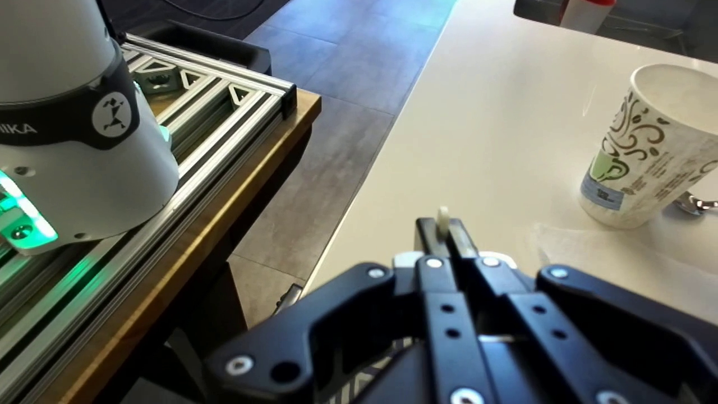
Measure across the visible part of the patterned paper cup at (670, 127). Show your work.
Real size ≈ 12.9 cm
Edges: (624, 227), (697, 71)
Size in pixels = sqrt((697 - 624)^2 + (227 - 71)^2) = 172 px
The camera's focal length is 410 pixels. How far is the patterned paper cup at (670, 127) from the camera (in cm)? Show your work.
Depth = focal length * real size / size in pixels = 410 * 12.9 / 172 = 30.8 cm
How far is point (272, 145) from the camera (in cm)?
53.8
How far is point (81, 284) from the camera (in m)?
0.353
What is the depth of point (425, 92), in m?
0.463
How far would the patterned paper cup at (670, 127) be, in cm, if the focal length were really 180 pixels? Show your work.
Depth = focal length * real size / size in pixels = 180 * 12.9 / 172 = 13.5 cm
